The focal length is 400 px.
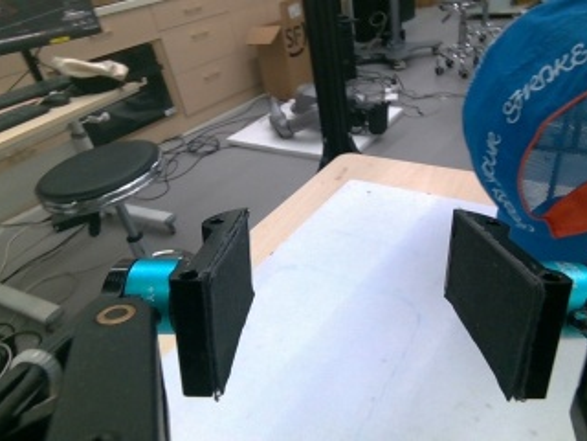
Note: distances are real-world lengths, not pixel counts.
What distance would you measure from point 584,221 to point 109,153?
3.660 feet

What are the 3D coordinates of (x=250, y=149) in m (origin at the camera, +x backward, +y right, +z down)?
(-2.369, -0.251, -0.417)

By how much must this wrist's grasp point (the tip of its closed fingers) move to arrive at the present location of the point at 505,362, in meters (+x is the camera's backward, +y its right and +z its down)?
(0.039, 0.026, 0.020)

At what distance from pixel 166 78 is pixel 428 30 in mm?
2627

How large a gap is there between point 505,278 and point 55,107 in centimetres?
156.4

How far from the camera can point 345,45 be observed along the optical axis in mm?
3096

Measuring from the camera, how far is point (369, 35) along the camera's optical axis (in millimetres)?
3599

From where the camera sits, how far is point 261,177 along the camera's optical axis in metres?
2.05

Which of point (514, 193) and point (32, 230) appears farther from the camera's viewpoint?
point (32, 230)

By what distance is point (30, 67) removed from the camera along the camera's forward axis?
1.61 metres

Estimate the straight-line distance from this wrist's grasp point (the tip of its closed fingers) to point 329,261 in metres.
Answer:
0.36

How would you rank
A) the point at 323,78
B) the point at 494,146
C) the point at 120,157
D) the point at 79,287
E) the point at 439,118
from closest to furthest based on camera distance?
the point at 494,146 → the point at 120,157 → the point at 323,78 → the point at 79,287 → the point at 439,118

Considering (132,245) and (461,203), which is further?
(132,245)

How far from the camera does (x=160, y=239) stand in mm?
1739

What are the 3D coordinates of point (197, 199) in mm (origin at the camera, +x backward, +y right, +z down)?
(-1987, -471, -104)

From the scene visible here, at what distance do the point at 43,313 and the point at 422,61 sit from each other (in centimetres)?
315.9

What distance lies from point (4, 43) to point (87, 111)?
40.3 cm

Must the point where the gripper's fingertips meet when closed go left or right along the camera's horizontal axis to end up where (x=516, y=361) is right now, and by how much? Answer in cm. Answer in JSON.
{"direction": "right", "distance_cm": 2.6}

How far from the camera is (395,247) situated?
469 mm

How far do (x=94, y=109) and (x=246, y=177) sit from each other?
2.789 ft

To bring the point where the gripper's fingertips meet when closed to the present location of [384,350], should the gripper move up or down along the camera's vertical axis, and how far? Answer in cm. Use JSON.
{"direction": "down", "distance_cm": 11.0}

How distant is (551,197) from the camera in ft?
0.92

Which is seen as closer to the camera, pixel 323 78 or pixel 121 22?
pixel 323 78

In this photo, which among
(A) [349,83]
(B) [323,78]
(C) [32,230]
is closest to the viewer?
(B) [323,78]

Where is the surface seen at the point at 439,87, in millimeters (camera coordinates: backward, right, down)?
(-2693, 1007, -917)

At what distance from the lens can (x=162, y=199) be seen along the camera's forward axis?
2.05 meters

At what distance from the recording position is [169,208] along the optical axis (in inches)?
76.99
